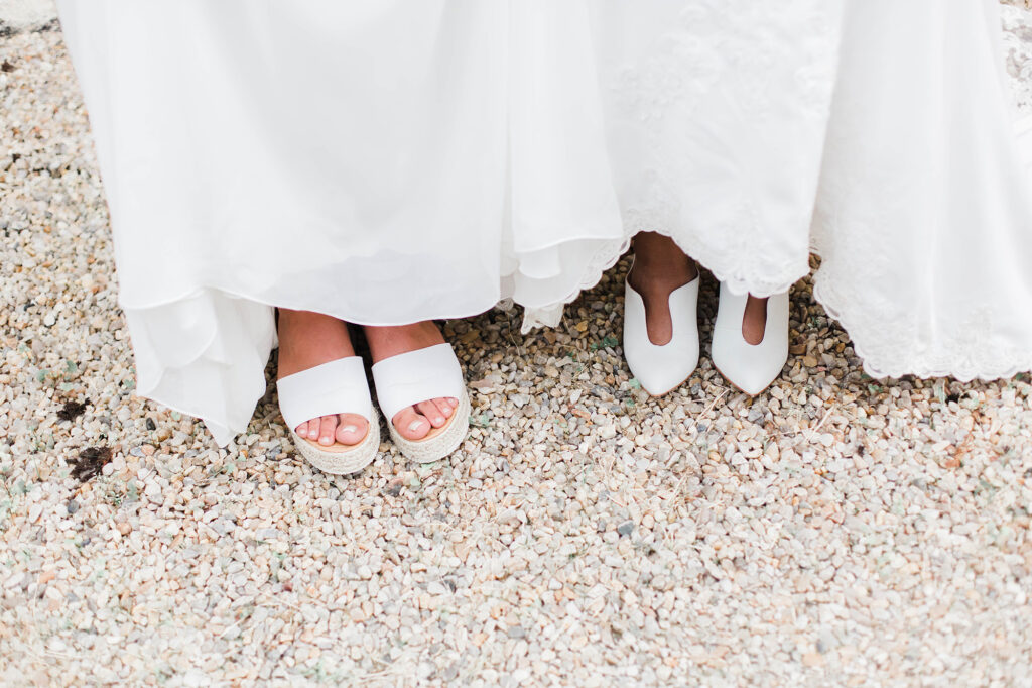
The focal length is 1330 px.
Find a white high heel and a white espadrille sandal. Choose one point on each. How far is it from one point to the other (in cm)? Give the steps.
White high heel: pixel (668, 354), depth ≈ 154.6 cm
White espadrille sandal: pixel (422, 387), depth ≈ 149.4 cm
Offset across the image ≈ 28.5 cm
Depth offset = 154.6 − 149.4 = 5.2 cm
Straight-line distance = √(offset across the image² + depth offset²) = √(28.5² + 5.2²) = 29.0 cm
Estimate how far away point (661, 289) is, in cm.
156.6
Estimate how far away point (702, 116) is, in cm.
125.1
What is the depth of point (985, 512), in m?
1.40
